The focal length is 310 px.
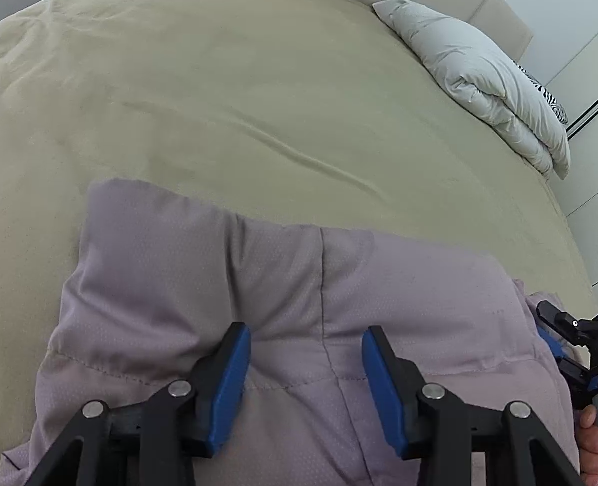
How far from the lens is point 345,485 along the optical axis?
8.9cm

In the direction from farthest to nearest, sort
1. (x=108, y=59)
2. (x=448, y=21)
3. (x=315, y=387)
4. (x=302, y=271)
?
(x=448, y=21) > (x=108, y=59) > (x=302, y=271) > (x=315, y=387)

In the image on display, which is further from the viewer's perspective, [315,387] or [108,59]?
[108,59]

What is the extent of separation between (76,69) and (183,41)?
133mm

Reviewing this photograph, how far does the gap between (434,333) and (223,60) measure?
319 mm

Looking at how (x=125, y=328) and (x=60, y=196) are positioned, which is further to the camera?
(x=60, y=196)

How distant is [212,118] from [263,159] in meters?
0.055

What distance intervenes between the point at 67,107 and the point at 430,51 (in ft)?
3.550

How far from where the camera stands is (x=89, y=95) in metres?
0.172

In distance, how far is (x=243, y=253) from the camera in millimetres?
131

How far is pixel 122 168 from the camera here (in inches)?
6.25

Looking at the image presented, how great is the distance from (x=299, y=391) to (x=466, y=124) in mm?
815

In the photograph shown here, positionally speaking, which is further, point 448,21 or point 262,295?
point 448,21

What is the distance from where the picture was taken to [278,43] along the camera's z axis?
0.380m

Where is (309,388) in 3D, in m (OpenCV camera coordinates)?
(0.004, 0.059, 0.115)

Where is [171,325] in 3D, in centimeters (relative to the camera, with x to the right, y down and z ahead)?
(-4.6, 2.9, 10.1)

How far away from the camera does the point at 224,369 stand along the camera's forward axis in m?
0.082

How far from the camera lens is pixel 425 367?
4.92 inches

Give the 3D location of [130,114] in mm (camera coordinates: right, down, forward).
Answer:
(-120, -93, 183)

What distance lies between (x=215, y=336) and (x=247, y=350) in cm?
1.3

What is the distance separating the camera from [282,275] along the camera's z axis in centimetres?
13.3

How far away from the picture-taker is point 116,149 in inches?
6.43

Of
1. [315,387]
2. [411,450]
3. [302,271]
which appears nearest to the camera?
[411,450]
